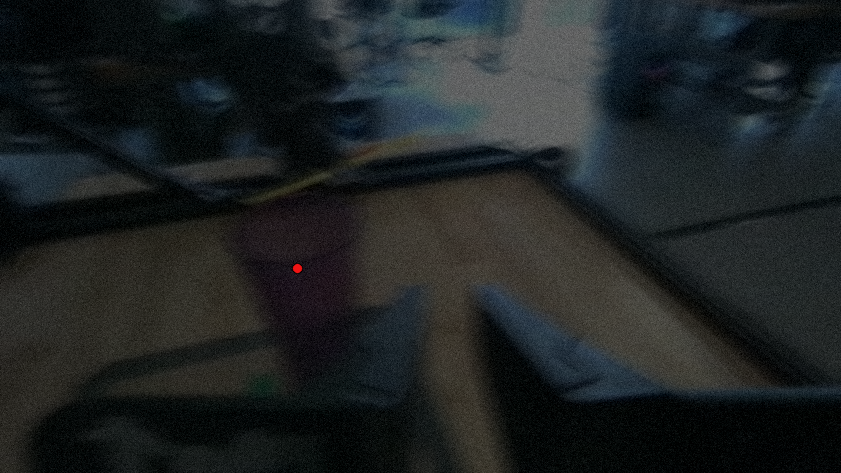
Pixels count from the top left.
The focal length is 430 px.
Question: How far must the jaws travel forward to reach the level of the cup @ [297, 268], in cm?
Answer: 14.9 cm

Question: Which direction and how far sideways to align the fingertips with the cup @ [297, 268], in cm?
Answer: 8.7 cm left

